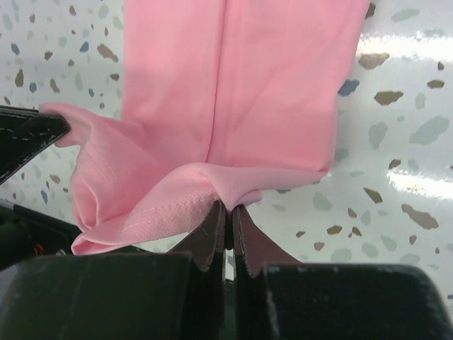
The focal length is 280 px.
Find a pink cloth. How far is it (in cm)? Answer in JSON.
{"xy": [233, 81], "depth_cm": 25.7}
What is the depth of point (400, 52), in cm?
20.5
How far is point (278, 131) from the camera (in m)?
0.245
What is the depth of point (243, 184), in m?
0.141
